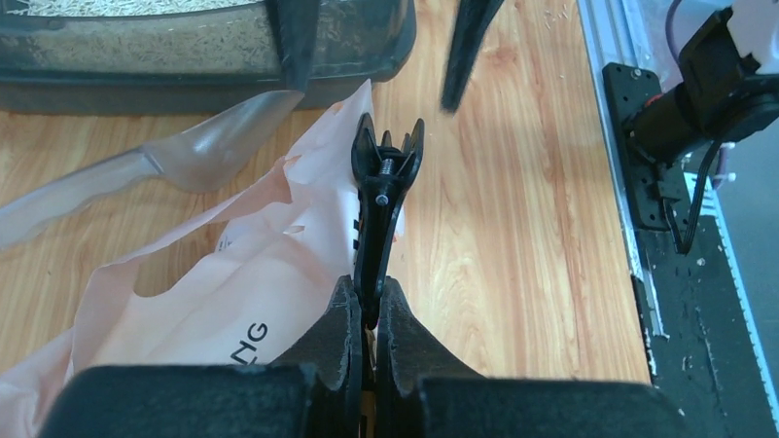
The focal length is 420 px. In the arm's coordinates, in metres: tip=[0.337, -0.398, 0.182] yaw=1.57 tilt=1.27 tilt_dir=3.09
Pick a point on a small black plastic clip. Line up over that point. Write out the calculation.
Small black plastic clip: pixel (385, 165)
Where the gripper would land: (370, 286)
Gap right in the picture ≈ 0.002 m
Gap up in the picture ≈ 0.039 m
Picture right, in the arm's axes = (cos(yaw), sin(yaw)) = (cos(1.57), sin(1.57)) = (0.001, 1.000)
Picture up, in the arm's axes = (-sin(yaw), cos(yaw)) = (-1.000, 0.001)
Move = gap right × picture right + gap up × picture up = 0.002 × (0.001, 1.000) + 0.039 × (-1.000, 0.001) = (-0.039, 0.002) m
Target = tip + move = (0.337, -0.398) + (-0.039, 0.002) = (0.298, -0.396) m
Length of the move = √((-0.039)² + 0.002²) = 0.039 m
Already lined up (within 0.02 m)? 0.039 ≥ 0.02, so no
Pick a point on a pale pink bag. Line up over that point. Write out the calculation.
Pale pink bag: pixel (253, 292)
Where the gripper would land: (370, 286)
Gap right in the picture ≈ -0.041 m
Gap up in the picture ≈ 0.000 m
Picture right, in the arm's axes = (cos(yaw), sin(yaw)) = (cos(1.57), sin(1.57)) = (0.001, 1.000)
Picture up, in the arm's axes = (-sin(yaw), cos(yaw)) = (-1.000, 0.001)
Move = gap right × picture right + gap up × picture up = -0.041 × (0.001, 1.000) + 0.000 × (-1.000, 0.001) = (0.000, -0.041) m
Target = tip + move = (0.337, -0.398) + (0.000, -0.041) = (0.337, -0.439) m
Length of the move = √(0.000² + (-0.041)²) = 0.041 m
Already lined up (within 0.02 m)? 0.041 ≥ 0.02, so no
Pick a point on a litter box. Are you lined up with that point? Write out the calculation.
Litter box: pixel (182, 62)
Where the gripper would land: (370, 286)
Gap right in the picture ≈ -0.110 m
Gap up in the picture ≈ 0.164 m
Picture right, in the arm's axes = (cos(yaw), sin(yaw)) = (cos(1.57), sin(1.57)) = (0.001, 1.000)
Picture up, in the arm's axes = (-sin(yaw), cos(yaw)) = (-1.000, 0.001)
Move = gap right × picture right + gap up × picture up = -0.110 × (0.001, 1.000) + 0.164 × (-1.000, 0.001) = (-0.164, -0.110) m
Target = tip + move = (0.337, -0.398) + (-0.164, -0.110) = (0.173, -0.508) m
Length of the move = √((-0.164)² + (-0.110)²) = 0.197 m
Lined up (within 0.02 m)? 0.197 ≥ 0.02, so no
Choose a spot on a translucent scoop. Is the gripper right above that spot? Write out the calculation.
Translucent scoop: pixel (195, 158)
Where the gripper would land: (370, 286)
Gap right in the picture ≈ -0.099 m
Gap up in the picture ≈ 0.113 m
Picture right, in the arm's axes = (cos(yaw), sin(yaw)) = (cos(1.57), sin(1.57)) = (0.001, 1.000)
Picture up, in the arm's axes = (-sin(yaw), cos(yaw)) = (-1.000, 0.001)
Move = gap right × picture right + gap up × picture up = -0.099 × (0.001, 1.000) + 0.113 × (-1.000, 0.001) = (-0.113, -0.099) m
Target = tip + move = (0.337, -0.398) + (-0.113, -0.099) = (0.224, -0.497) m
Length of the move = √((-0.113)² + (-0.099)²) = 0.150 m
Lined up (within 0.02 m)? 0.150 ≥ 0.02, so no
